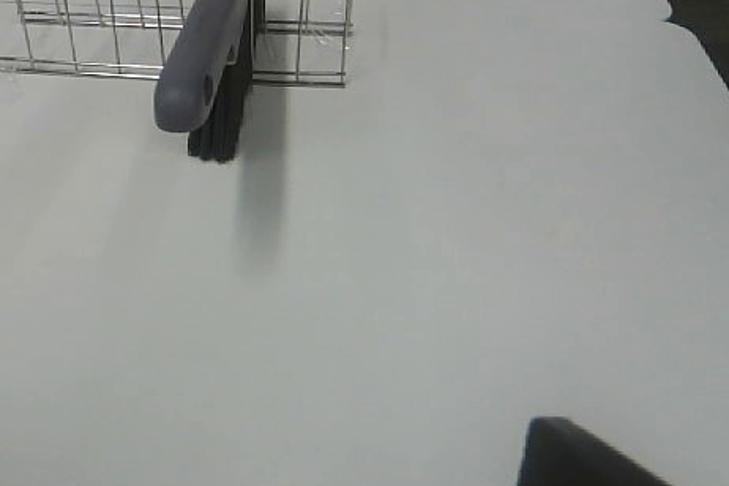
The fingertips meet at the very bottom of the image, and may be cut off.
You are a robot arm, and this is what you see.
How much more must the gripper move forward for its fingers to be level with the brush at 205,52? Around 35 cm to go.
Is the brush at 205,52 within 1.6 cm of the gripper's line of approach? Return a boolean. false
